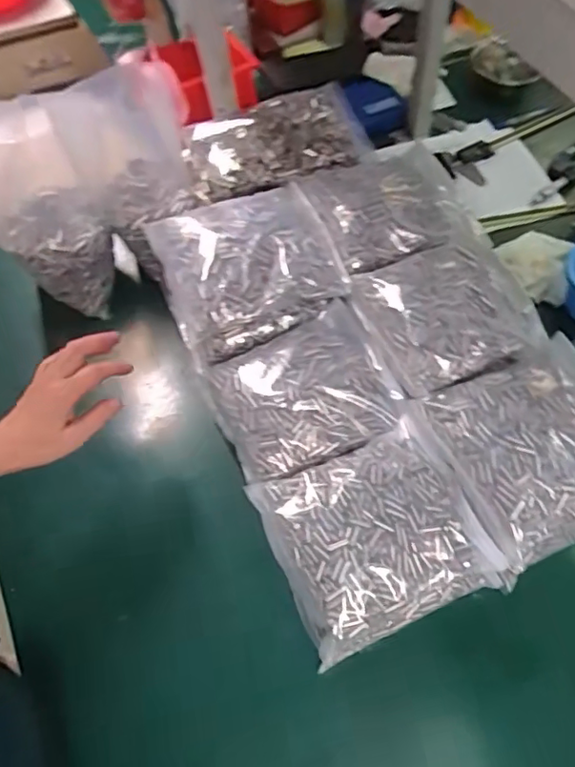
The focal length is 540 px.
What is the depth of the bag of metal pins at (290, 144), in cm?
69.4
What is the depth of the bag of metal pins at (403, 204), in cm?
66.2
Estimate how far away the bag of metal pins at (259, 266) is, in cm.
62.8
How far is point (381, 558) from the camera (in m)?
0.510
